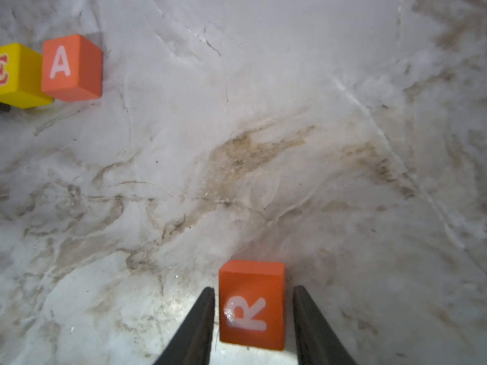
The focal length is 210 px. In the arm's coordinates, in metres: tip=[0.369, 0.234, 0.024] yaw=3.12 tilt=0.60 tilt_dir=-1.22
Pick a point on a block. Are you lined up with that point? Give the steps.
Block: at (71, 68)
Spot straight below the gripper: (255, 298)
Error right in the picture ≈ -0.107 m
Error up in the picture ≈ 0.114 m
Picture right, in the arm's axes = (cos(yaw), sin(yaw)) = (cos(3.12), sin(3.12)) = (-1.000, 0.022)
Picture up, in the arm's axes = (-sin(yaw), cos(yaw)) = (-0.022, -1.000)
Move = error right × picture right + error up × picture up = -0.107 × (-1.000, 0.022) + 0.114 × (-0.022, -1.000) = (0.104, -0.116) m
Goal = tip + move = (0.369, 0.234) + (0.104, -0.116) = (0.473, 0.118) m
Length of the move = √(0.104² + (-0.116)²) = 0.156 m
Lined up (within 0.02 m)? 0.156 ≥ 0.02, so no
